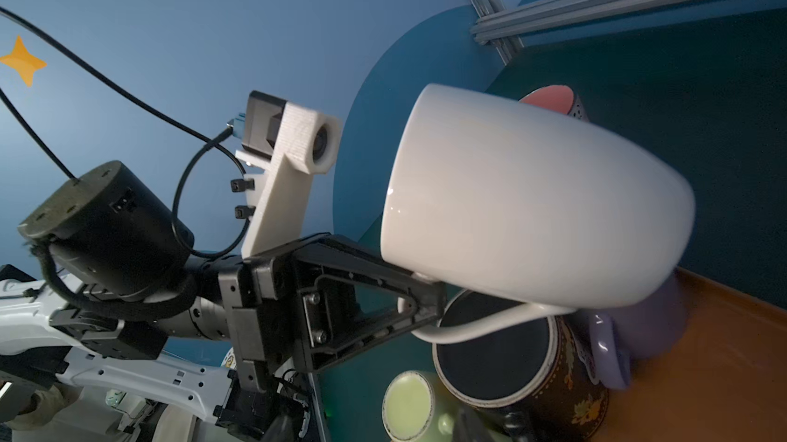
<question>Is the purple mug seen at column 653, row 328 less than 11 cm from the gripper's fingertips?</question>
<answer>No.</answer>
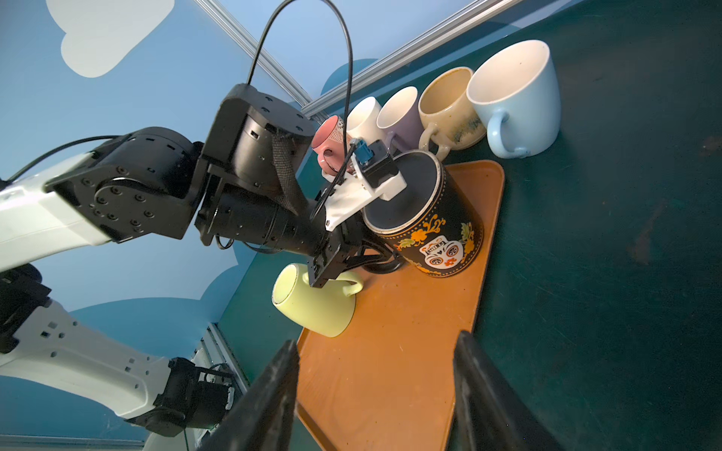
<question>Is the black mug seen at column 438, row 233 less than 7.4 cm from the gripper's fingertips?</question>
<answer>No.</answer>
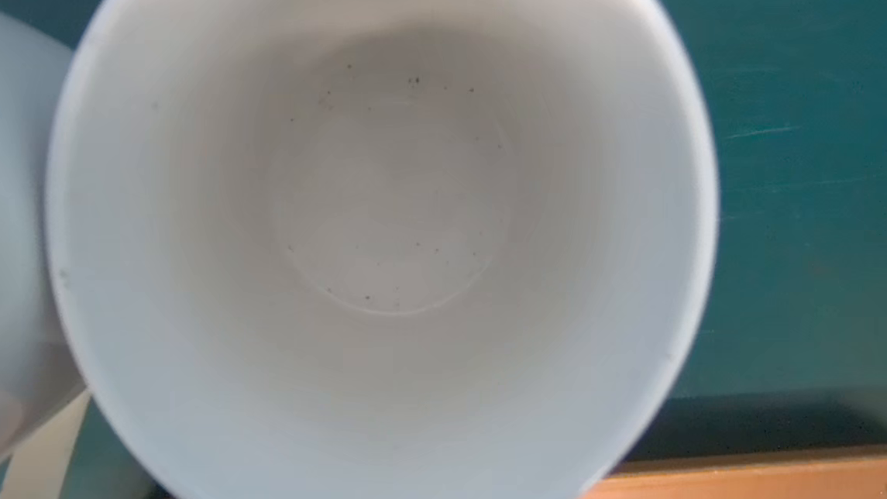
<question>Is the lilac mug seen at column 383, row 194 less than 3 cm from the gripper's fingertips?</question>
<answer>No.</answer>
